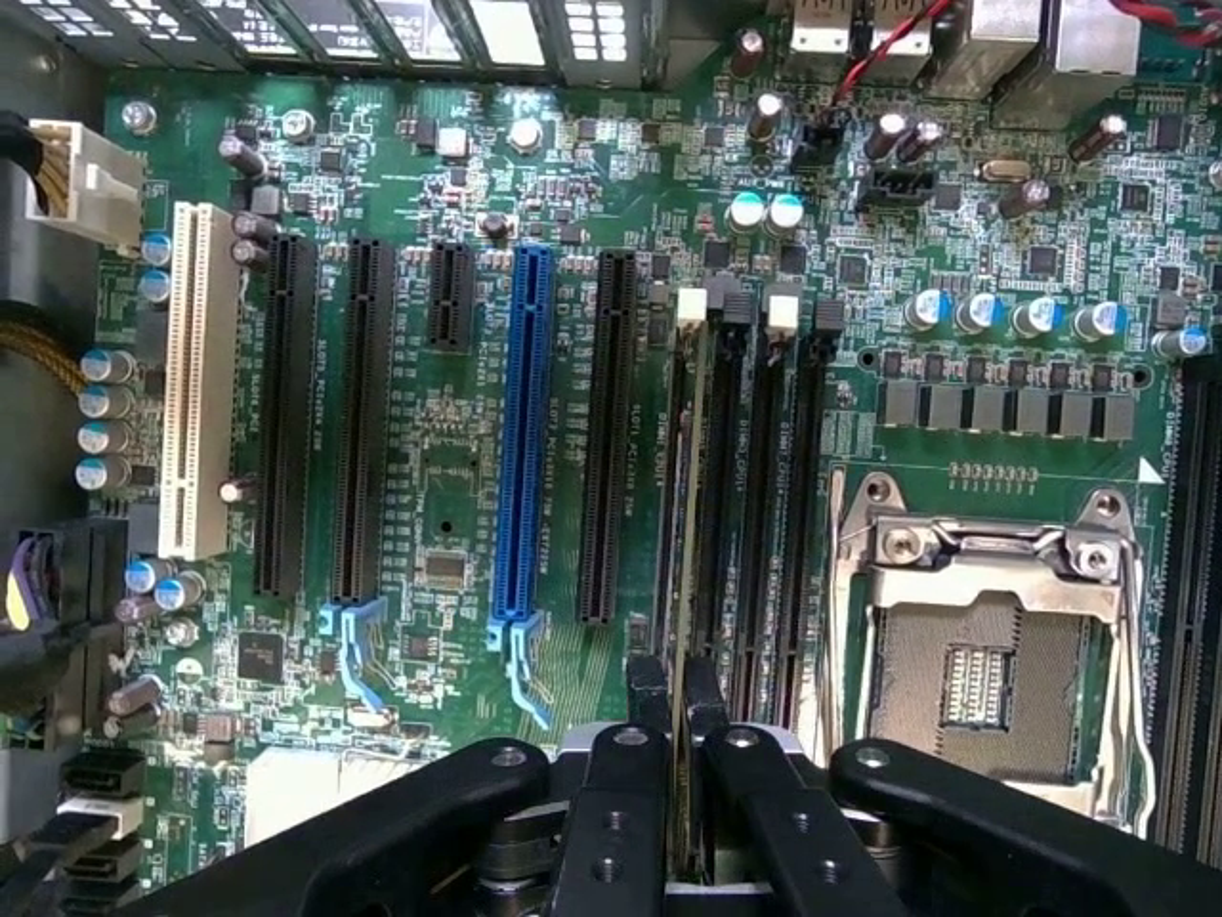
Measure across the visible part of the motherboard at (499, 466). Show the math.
Physical size ≈ 27.1 cm
Edge pixels: (81, 480), (1174, 445)
Apparent size = √((1174 − 81)² + (480 − 445)²) = 1094 px
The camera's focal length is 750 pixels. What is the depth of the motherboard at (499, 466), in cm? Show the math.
Depth = focal length × physical size ÷ apparent size = 750 × 27.1 ÷ 1094 = 18.6 cm
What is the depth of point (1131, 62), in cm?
15.2
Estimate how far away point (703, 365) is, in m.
0.18
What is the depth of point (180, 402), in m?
0.18
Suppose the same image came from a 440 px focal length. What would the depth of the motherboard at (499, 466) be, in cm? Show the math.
Depth = focal length × physical size ÷ apparent size = 440 × 27.1 ÷ 1094 = 10.9 cm
